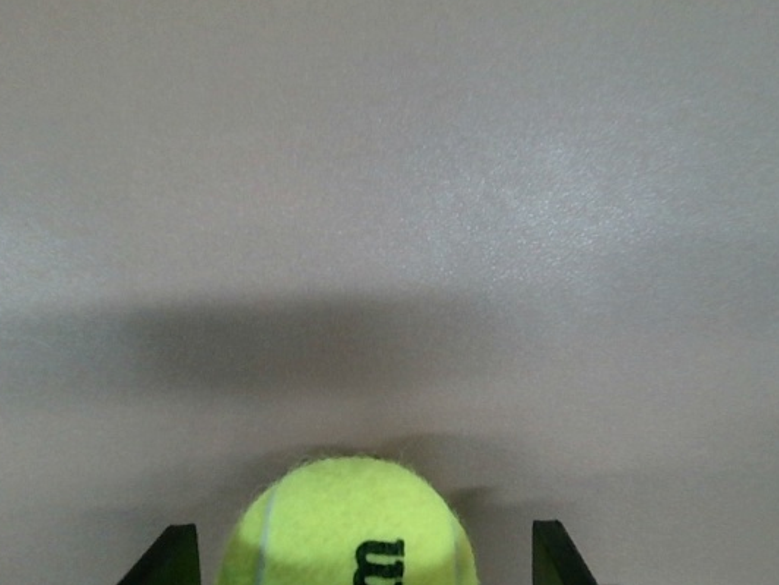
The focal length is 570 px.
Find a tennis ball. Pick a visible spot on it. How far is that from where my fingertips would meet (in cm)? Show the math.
Where the fingertips would meet: at (365, 532), depth ≈ 16.4 cm
Tennis ball: at (349, 576), depth ≈ 12.5 cm
Ahead = object depth - fingertip depth = 12.5 - 16.4 = -3.9 cm
Right of the fingertips ≈ -0.1 cm
Down from the fingertips ≈ -0.4 cm
Distance = √(ahead² + right² + down²) = √((-3.9)² + (-0.1)² + (-0.4)²) = 3.9 cm
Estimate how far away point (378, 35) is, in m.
0.165
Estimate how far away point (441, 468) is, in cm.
17.6
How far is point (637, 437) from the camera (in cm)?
17.5
